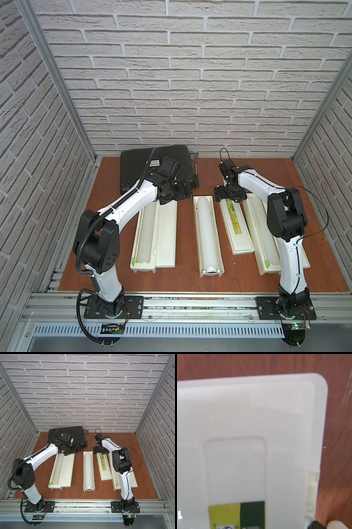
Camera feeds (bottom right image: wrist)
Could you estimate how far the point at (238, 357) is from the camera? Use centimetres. The z-distance from the camera to the point at (238, 357) is 8.9 cm.
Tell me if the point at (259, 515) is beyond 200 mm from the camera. no
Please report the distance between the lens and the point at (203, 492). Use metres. The distance between the lens and the point at (203, 492) is 0.080 m.
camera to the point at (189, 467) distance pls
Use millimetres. The range from the camera to the point at (189, 467) is 77 mm.
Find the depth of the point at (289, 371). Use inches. From where the picture was taken, the point at (289, 371) is about 3.8 in away.
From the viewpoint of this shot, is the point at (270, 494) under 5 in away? yes
